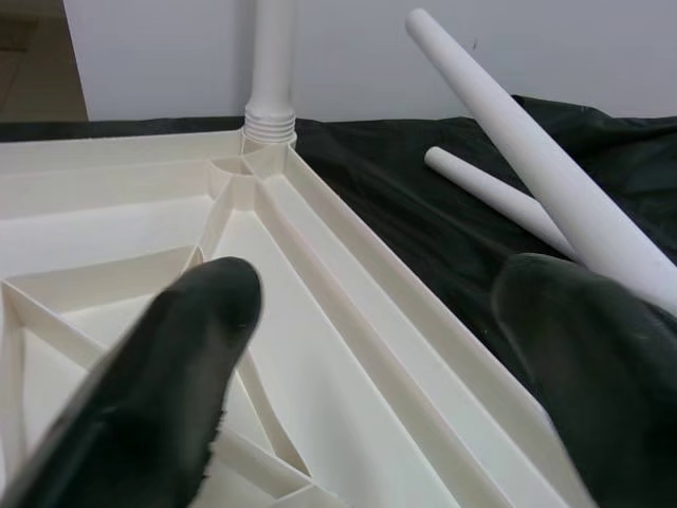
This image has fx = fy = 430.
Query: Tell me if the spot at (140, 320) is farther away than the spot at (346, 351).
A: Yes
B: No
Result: B
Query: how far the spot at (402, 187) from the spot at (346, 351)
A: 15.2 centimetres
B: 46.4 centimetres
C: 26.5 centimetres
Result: C
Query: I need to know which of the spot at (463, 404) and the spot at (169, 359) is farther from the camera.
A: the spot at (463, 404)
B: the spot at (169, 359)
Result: A
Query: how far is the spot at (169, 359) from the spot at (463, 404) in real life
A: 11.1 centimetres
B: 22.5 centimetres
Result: B
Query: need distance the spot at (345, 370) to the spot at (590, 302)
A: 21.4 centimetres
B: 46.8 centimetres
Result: A
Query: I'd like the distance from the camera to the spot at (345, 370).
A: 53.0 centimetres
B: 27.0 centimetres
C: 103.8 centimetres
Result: B
